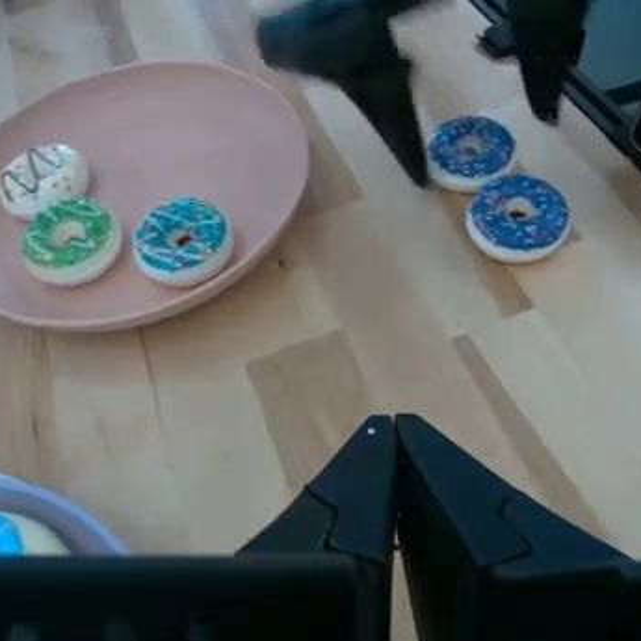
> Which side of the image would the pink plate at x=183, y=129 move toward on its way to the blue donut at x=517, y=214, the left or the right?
right
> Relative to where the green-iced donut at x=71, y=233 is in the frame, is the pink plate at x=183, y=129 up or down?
up
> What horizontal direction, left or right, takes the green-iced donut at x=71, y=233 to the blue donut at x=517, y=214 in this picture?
right
